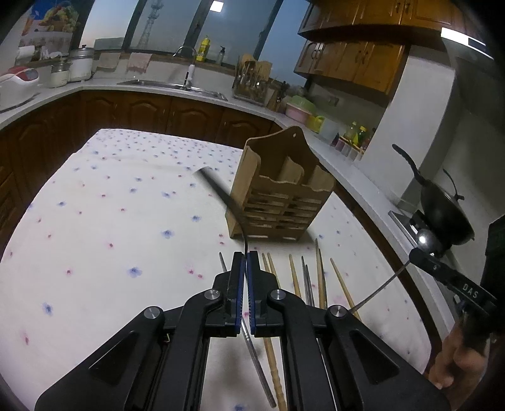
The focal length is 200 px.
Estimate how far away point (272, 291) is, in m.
0.08
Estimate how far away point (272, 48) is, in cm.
145.2
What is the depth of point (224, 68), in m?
1.39
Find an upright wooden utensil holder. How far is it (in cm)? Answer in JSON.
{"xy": [281, 196], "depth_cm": 28.0}
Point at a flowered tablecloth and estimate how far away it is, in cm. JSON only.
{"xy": [110, 228], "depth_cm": 23.5}
